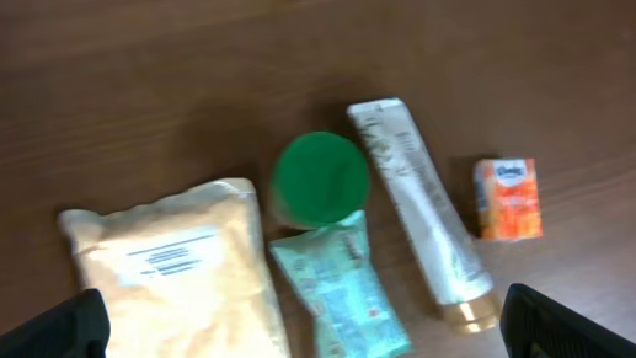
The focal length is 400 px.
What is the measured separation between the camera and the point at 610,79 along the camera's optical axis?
1.513 feet

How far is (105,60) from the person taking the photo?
34.3cm

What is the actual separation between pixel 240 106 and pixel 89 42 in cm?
14.4

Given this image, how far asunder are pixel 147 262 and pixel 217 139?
0.389 ft

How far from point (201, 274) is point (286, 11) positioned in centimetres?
25.9

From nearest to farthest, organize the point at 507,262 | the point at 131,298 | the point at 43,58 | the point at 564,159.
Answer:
the point at 131,298, the point at 43,58, the point at 507,262, the point at 564,159

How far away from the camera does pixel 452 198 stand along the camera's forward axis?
1.290 ft

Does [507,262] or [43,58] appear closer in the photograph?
[43,58]

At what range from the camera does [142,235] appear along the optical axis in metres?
0.304

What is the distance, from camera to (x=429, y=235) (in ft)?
1.096

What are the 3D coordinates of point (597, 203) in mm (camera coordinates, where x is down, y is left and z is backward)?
(26, -295, -428)

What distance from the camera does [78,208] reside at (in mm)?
320

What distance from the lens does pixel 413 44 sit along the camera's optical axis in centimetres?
41.4

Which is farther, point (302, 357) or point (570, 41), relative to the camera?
point (570, 41)

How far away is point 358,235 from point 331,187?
2.91 inches

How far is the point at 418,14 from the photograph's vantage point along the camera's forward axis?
1.382ft

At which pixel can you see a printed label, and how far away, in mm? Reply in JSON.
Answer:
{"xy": [165, 255], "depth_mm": 306}

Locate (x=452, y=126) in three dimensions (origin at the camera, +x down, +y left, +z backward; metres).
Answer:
(-0.054, -0.135, -0.407)
